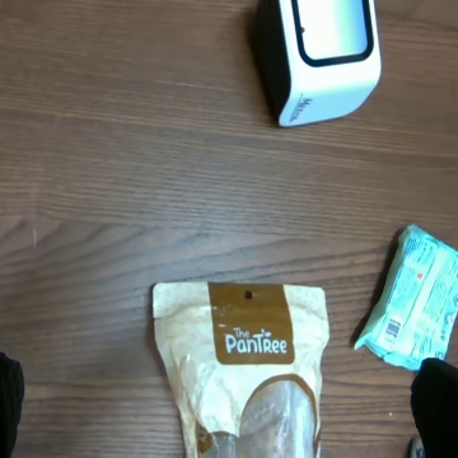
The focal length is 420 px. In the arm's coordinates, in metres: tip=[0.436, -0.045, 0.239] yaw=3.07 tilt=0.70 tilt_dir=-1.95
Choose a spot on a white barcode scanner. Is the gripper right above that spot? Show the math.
White barcode scanner: pixel (316, 38)
Going straight down, the gripper lands at: (135, 333)
Offset right in the picture ≈ 0.128 m
Offset up in the picture ≈ 0.233 m
Picture right, in the arm's axes = (cos(yaw), sin(yaw)) = (cos(3.07), sin(3.07)) = (-0.997, 0.072)
Picture up, in the arm's axes = (-sin(yaw), cos(yaw)) = (-0.072, -0.997)
Move = offset right · picture right + offset up · picture up = 0.128 · (-0.997, 0.072) + 0.233 · (-0.072, -0.997) = (-0.144, -0.223) m
Target = tip + move = (0.436, -0.045) + (-0.144, -0.223) = (0.292, -0.268) m
Length of the move = √((-0.144)² + (-0.223)²) = 0.265 m
Lined up (within 0.02 m)? 0.265 ≥ 0.02, so no
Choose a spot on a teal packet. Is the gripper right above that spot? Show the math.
Teal packet: pixel (409, 328)
Going straight down, the gripper lands at: (135, 333)
Offset right in the picture ≈ 0.233 m
Offset up in the picture ≈ 0.004 m
Picture right, in the arm's axes = (cos(yaw), sin(yaw)) = (cos(3.07), sin(3.07)) = (-0.997, 0.072)
Picture up, in the arm's axes = (-sin(yaw), cos(yaw)) = (-0.072, -0.997)
Move = offset right · picture right + offset up · picture up = 0.233 · (-0.997, 0.072) + 0.004 · (-0.072, -0.997) = (-0.233, 0.013) m
Target = tip + move = (0.436, -0.045) + (-0.233, 0.013) = (0.203, -0.032) m
Length of the move = √((-0.233)² + 0.013²) = 0.233 m
Lined up (within 0.02 m)? 0.233 ≥ 0.02, so no
